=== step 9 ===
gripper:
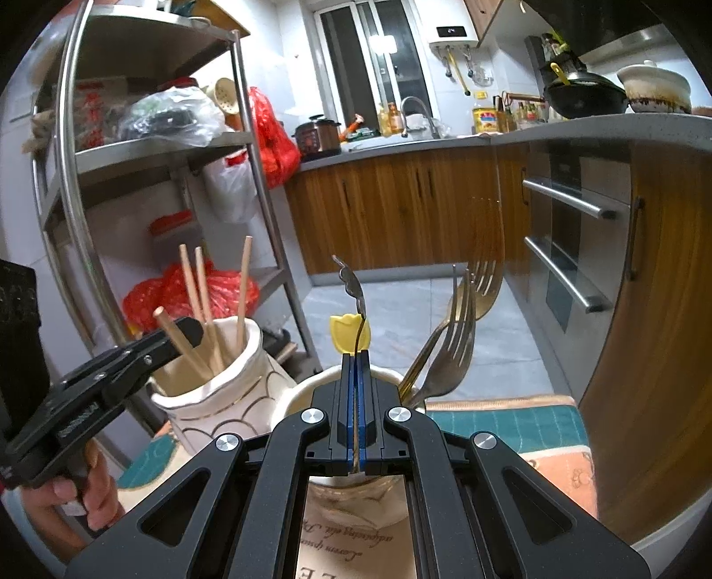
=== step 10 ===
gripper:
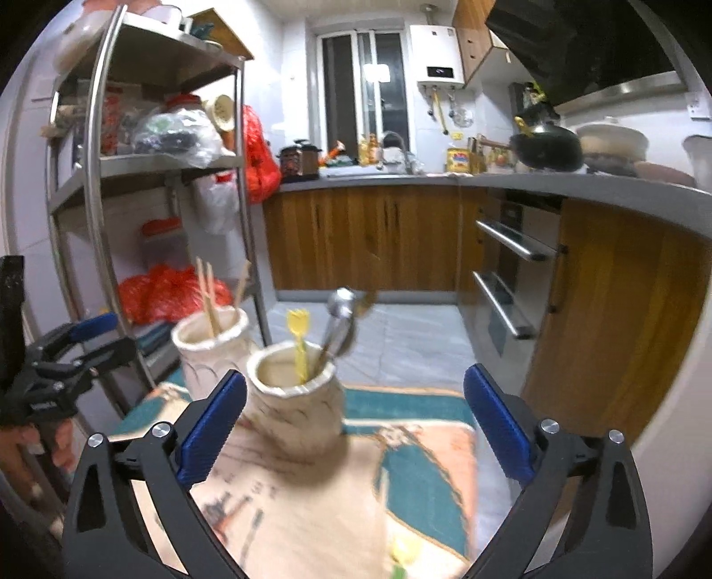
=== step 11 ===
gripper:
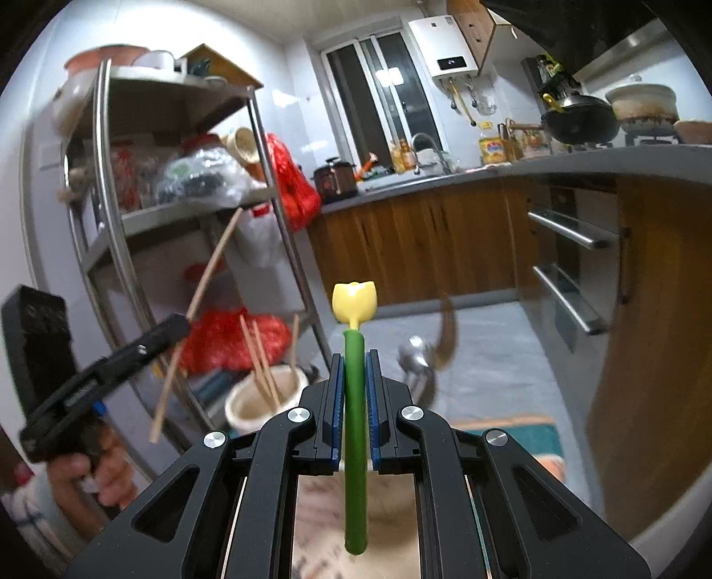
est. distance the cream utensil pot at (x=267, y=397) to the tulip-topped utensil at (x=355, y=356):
0.176 m
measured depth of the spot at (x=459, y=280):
1.523 m
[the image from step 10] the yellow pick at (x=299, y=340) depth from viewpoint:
0.267 m
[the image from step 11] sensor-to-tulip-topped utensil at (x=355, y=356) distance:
0.120 m
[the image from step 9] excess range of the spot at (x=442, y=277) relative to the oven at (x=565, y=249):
0.959 m
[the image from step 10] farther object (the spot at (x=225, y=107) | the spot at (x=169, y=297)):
the spot at (x=225, y=107)
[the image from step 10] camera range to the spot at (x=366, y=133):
1.927 m
